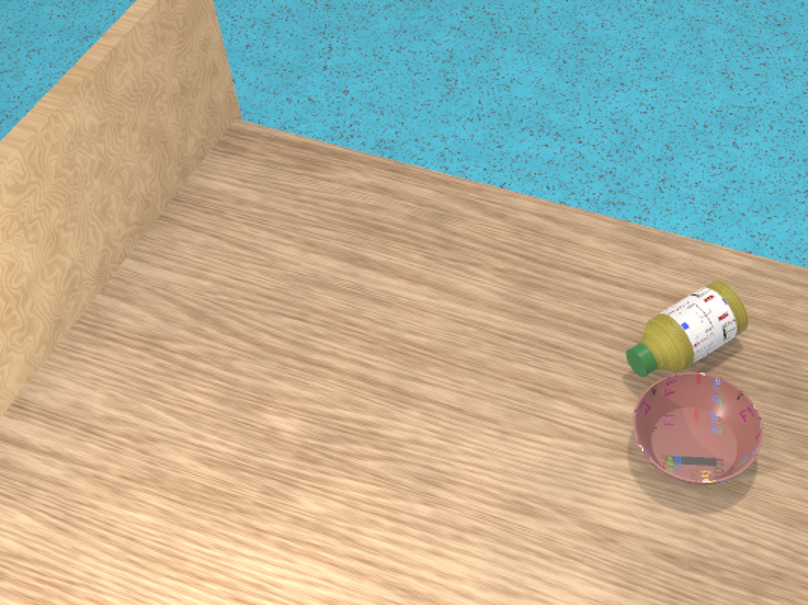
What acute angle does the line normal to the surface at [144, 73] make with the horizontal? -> 0°
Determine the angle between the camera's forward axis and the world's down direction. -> 39°
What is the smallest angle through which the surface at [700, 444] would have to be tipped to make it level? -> 0°
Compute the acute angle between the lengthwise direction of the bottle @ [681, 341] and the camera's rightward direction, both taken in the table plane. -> 32°
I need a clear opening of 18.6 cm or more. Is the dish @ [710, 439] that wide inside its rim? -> no
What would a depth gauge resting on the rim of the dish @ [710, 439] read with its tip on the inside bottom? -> 3.0 cm
